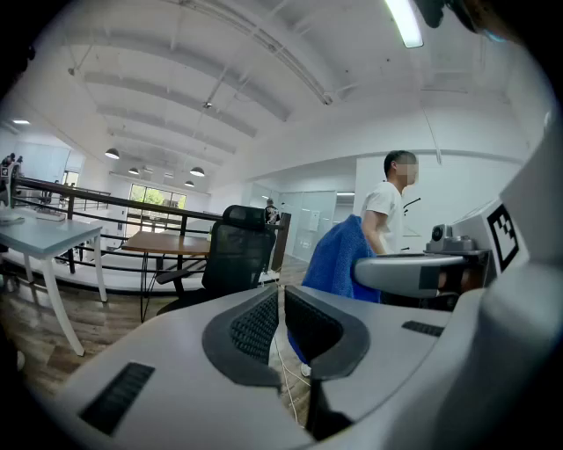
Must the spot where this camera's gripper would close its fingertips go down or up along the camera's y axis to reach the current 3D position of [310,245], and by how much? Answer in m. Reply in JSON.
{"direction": "down", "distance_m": 0.719}

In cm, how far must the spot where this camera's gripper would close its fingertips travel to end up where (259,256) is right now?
85.8

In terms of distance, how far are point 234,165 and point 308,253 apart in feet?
13.854

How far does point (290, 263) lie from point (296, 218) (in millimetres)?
1711

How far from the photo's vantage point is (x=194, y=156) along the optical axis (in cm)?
461.4

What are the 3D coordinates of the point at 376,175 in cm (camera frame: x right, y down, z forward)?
(119.5, -58.8, 139.9)

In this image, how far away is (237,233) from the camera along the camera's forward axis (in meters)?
1.001

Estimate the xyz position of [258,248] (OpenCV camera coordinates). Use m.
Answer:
(-0.162, 0.191, 0.952)

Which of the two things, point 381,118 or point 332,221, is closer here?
point 381,118

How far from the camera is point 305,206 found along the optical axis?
4.596 meters

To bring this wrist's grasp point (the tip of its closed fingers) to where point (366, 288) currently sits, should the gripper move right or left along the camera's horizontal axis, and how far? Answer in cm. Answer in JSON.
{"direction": "right", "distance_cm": 7.7}

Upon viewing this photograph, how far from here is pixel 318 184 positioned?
424.4 cm

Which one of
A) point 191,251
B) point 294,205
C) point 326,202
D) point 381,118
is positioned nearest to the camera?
point 191,251

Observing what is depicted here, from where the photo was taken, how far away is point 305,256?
4335 mm

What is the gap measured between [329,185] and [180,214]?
3.898 m

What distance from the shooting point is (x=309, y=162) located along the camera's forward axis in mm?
2171

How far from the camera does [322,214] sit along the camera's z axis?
4.083 m

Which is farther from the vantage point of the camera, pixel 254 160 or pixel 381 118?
pixel 254 160

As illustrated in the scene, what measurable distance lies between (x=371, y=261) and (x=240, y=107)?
4.020 meters

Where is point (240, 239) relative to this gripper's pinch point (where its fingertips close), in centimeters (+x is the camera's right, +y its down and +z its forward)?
(-31.2, 7.9, 88.0)

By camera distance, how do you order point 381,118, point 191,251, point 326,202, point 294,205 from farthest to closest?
point 294,205 → point 326,202 → point 381,118 → point 191,251

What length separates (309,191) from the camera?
4.545 m

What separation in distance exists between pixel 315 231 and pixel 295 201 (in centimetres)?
145.5

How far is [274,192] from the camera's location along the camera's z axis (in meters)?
5.412

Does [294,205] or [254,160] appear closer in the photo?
[254,160]

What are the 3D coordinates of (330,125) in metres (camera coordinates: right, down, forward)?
(0.866, -1.685, 1.920)

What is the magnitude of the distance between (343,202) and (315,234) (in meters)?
1.406
